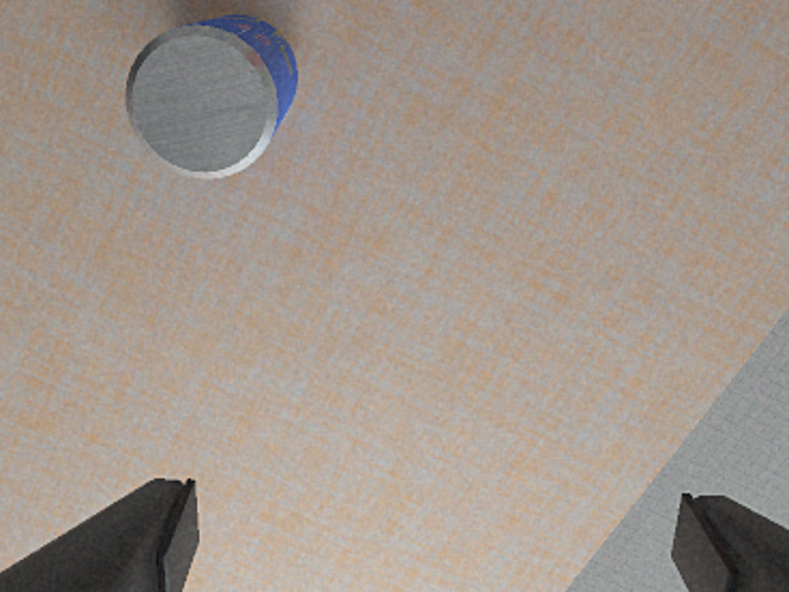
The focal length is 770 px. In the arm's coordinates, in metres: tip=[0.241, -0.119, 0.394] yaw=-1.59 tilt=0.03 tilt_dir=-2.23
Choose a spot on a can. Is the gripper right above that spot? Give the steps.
Can: at (211, 95)
Where the gripper would land: (380, 122)
Error right in the picture ≈ -0.077 m
Error up in the picture ≈ 0.032 m
Picture right, in the arm's axes = (cos(yaw), sin(yaw)) = (cos(-1.59), sin(-1.59)) = (-0.019, -1.000)
Picture up, in the arm's axes = (-sin(yaw), cos(yaw)) = (1.000, -0.019)
Move = error right × picture right + error up × picture up = -0.077 × (-0.019, -1.000) + 0.032 × (1.000, -0.019) = (0.033, 0.076) m
Goal = tip + move = (0.241, -0.119) + (0.033, 0.076) = (0.274, -0.043) m
Distance to move = √(0.033² + 0.076²) = 0.083 m
Lined up (within 0.02 m)? 0.083 ≥ 0.02, so no
